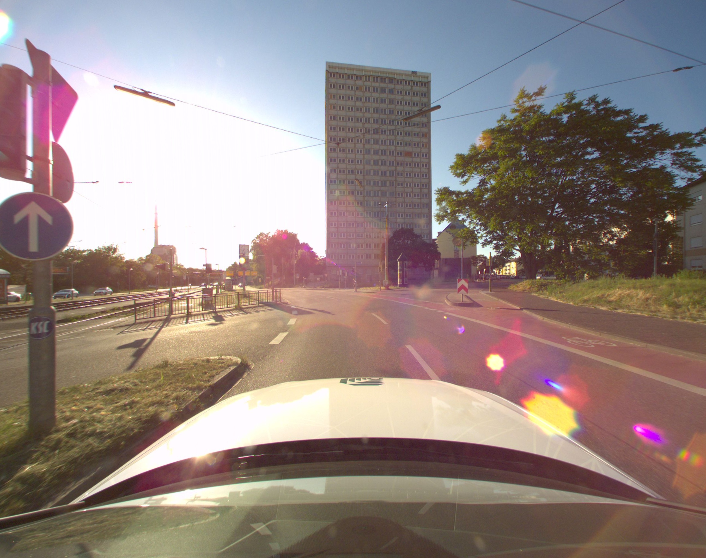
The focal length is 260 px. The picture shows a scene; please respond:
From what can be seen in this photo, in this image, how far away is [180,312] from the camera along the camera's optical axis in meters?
13.0

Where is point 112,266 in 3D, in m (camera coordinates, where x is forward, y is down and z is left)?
(75.84, -3.26, 70.59)

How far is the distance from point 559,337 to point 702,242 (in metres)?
45.3

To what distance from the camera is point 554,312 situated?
9.41m

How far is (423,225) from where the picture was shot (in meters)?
70.9

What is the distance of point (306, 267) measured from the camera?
68.4 metres

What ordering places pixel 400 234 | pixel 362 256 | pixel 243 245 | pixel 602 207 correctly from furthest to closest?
pixel 362 256, pixel 400 234, pixel 243 245, pixel 602 207

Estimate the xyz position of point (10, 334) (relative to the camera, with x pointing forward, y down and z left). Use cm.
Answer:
(930, 199, 1224)

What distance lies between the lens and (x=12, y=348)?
7264mm

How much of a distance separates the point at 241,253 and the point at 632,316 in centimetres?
2770

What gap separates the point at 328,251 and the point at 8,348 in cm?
5999

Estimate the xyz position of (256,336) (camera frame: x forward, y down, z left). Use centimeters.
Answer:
(763, 167, 294)

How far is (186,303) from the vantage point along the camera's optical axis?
1325cm

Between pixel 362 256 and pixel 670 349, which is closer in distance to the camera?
pixel 670 349

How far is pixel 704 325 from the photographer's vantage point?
642cm

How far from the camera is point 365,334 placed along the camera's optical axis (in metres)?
7.40

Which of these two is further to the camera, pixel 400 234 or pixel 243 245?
pixel 400 234

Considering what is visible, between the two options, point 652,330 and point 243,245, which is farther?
point 243,245

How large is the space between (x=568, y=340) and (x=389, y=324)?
4.60 metres

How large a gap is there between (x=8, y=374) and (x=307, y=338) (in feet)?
18.1

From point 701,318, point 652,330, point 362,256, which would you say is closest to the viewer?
point 652,330

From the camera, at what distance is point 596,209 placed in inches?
756

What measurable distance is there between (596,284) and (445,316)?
9265 millimetres
